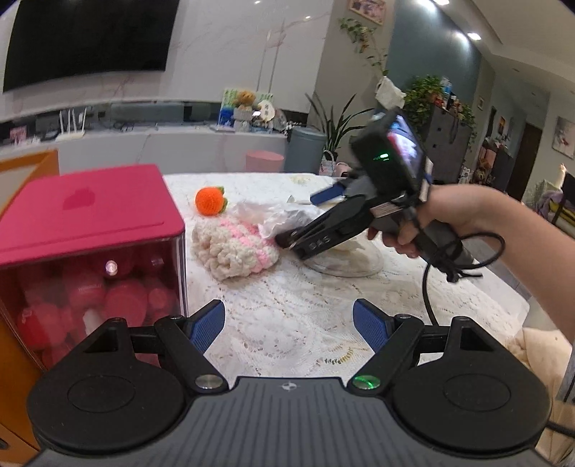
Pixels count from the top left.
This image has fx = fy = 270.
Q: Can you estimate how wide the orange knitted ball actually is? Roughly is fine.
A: I'd say 5 centimeters.
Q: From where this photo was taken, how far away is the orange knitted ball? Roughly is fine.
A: It's 36 centimeters away.
